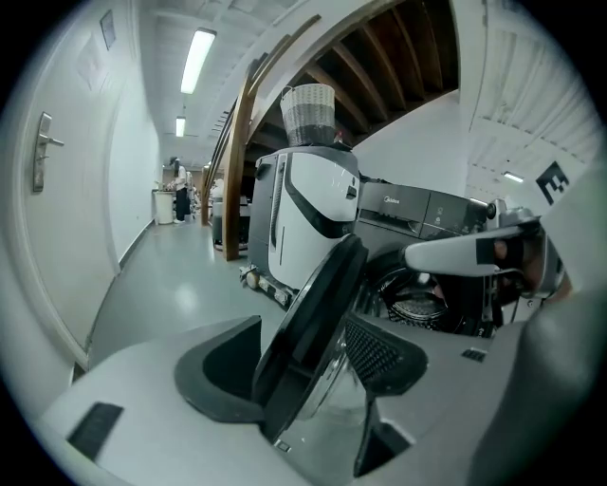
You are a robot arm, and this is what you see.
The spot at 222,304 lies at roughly 3.1 feet from the camera.
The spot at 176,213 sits 8.8 feet from the camera.
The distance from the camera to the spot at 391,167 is 4.7 feet.
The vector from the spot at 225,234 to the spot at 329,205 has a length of 4.0 feet.
